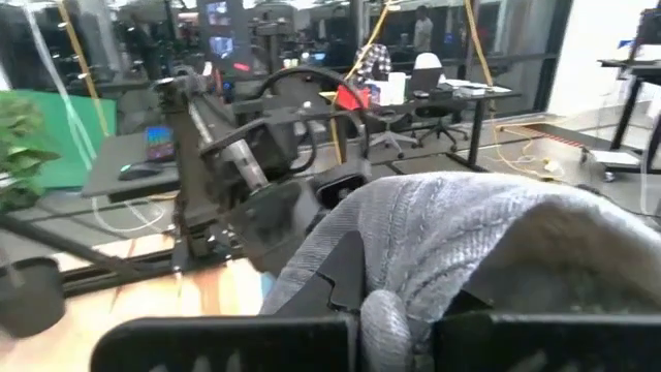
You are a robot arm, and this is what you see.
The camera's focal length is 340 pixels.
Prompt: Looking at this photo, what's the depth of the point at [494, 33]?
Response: Approximately 430.3 cm.

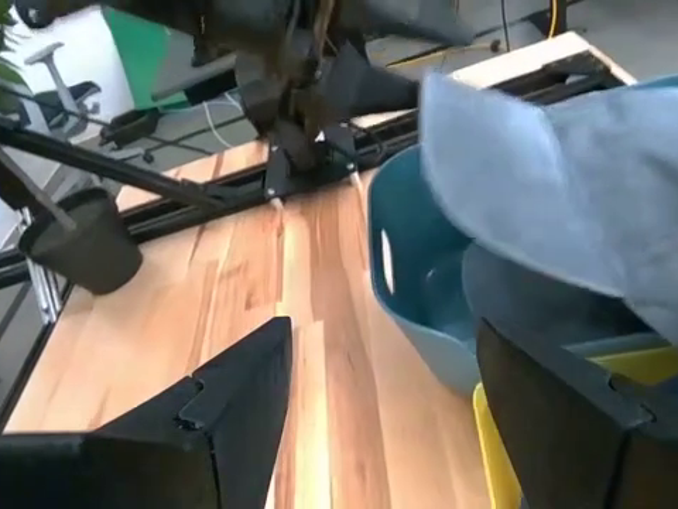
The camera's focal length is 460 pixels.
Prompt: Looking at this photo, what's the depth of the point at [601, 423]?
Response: Approximately 6.2 cm.

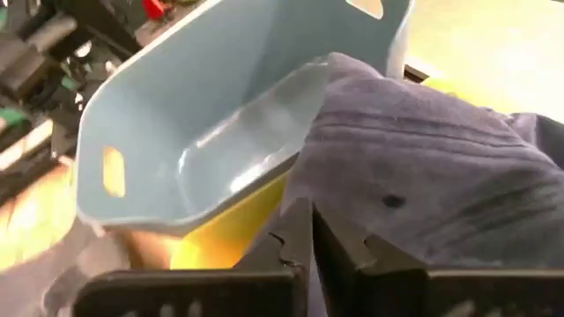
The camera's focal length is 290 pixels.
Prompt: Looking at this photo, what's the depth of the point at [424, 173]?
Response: Approximately 13.2 cm.

